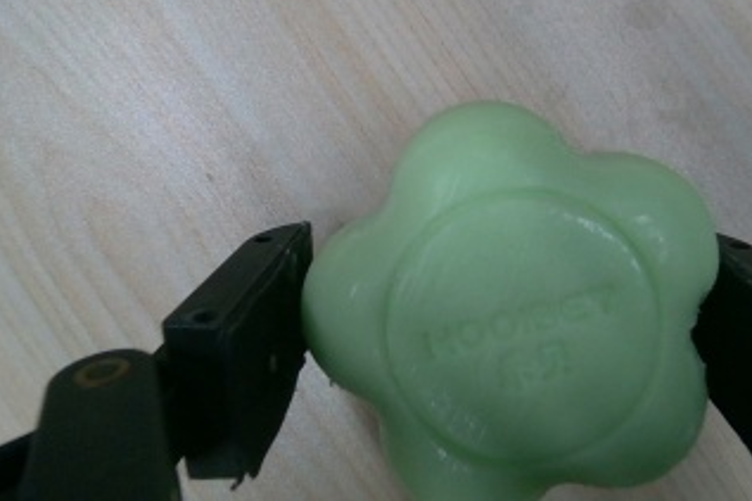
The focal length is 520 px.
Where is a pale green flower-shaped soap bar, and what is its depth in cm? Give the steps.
Position in the image: (501, 297)
Opposite edges: (304, 301), (698, 301)
Span in the image = 698 - 304 = 394 px
True span ≈ 5.1 cm
Depth = focal length * true span / span in the image = 520 * 5.1 / 394 = 6.7 cm
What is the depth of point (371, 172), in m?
0.106
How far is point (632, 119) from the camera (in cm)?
10.5
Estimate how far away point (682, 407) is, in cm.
6.5
